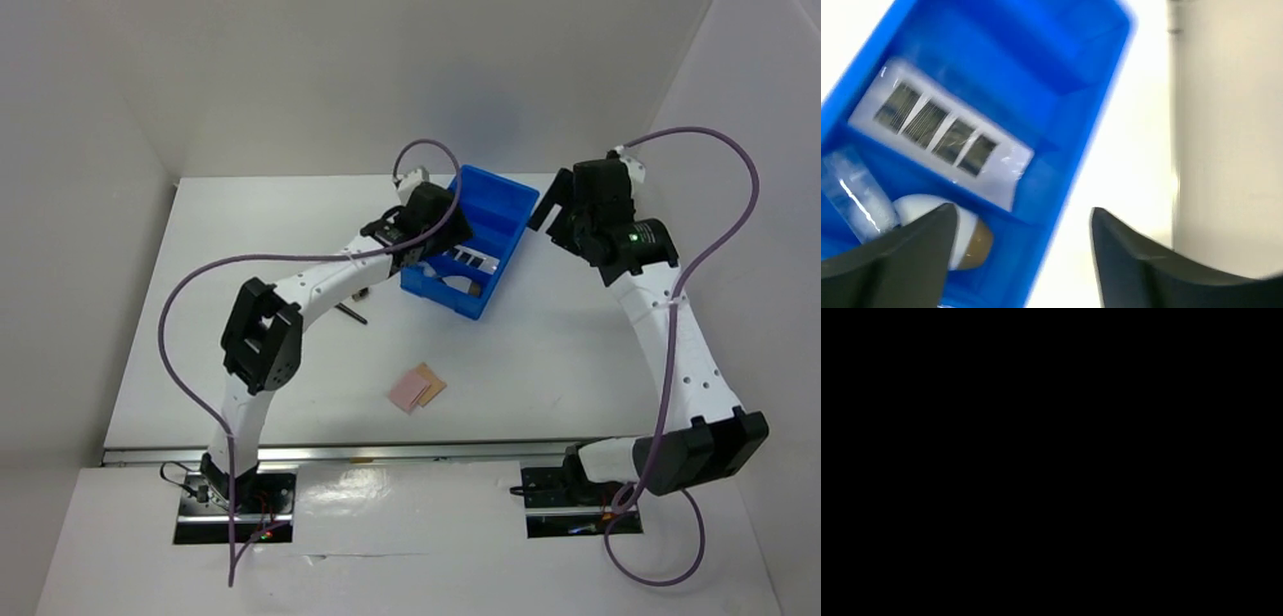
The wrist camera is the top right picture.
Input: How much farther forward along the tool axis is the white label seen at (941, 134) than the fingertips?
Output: 14.3 centimeters
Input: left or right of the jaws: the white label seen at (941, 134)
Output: Left
